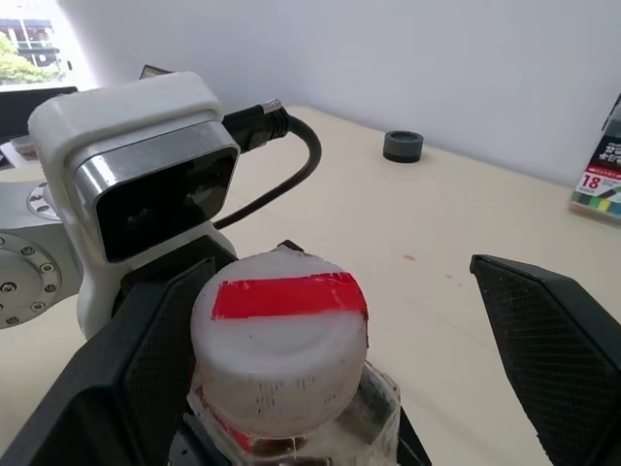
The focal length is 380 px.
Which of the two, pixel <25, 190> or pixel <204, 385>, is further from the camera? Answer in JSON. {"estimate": "pixel <25, 190>"}
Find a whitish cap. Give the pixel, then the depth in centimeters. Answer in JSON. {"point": [279, 335], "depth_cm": 8.0}
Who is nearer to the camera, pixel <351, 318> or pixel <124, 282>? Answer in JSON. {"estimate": "pixel <351, 318>"}
